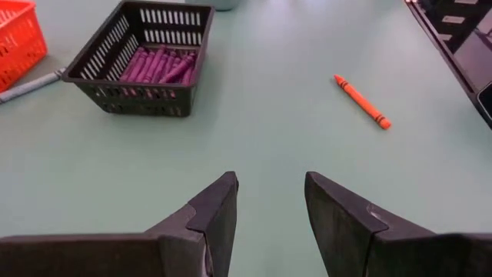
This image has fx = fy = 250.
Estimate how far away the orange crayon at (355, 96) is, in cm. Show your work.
Actual span ≈ 8.9 cm
Edges: (334, 77), (389, 127)
Apparent span = √((389 − 334)² + (127 − 77)²) = 74 px
Depth = focal length × actual span ÷ apparent span = 250 × 8.9 ÷ 74 = 30.1 cm
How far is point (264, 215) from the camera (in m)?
0.199
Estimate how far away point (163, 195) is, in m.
0.202
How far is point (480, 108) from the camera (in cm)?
28.8
